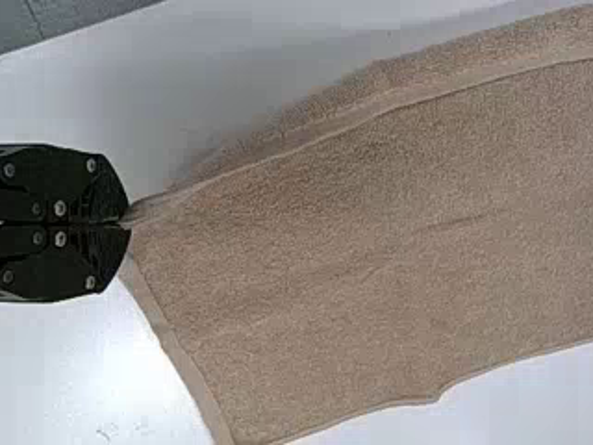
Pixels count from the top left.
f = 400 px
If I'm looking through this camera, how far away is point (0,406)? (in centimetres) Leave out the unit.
29.0

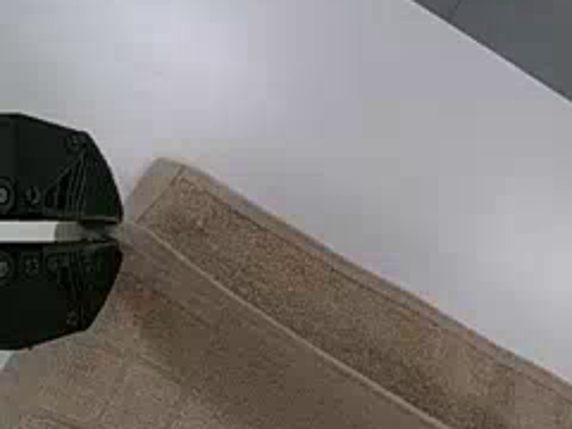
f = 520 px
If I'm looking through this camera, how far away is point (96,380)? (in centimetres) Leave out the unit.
23.1

